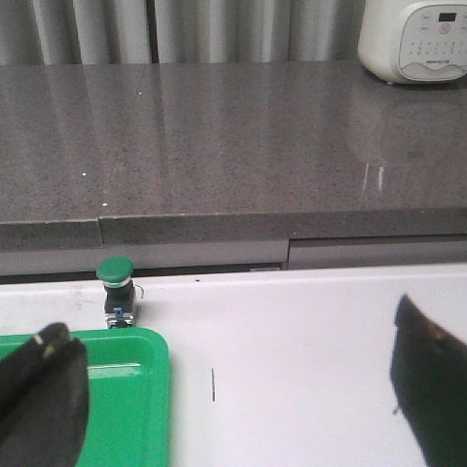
is the green cap near (x=115, y=269) thinner than 6 centimetres across
Return a boolean. true
what depth is the green cap near (x=115, y=269) at
I need it in centimeters. 50.7 centimetres
